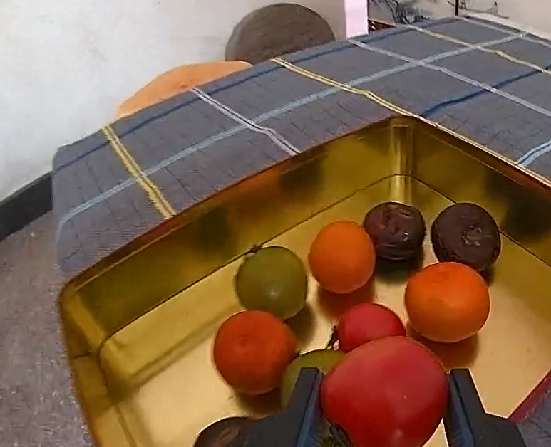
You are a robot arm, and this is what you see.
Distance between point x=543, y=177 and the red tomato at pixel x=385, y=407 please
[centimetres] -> 26.4 centimeters
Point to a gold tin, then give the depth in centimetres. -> x=159, y=242, 22.6 centimeters
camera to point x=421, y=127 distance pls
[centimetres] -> 26.1 centimeters
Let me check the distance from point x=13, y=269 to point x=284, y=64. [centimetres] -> 134.3 centimeters
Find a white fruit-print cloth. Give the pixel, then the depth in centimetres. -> This photo doesn't show any white fruit-print cloth.
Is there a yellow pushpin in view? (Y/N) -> N
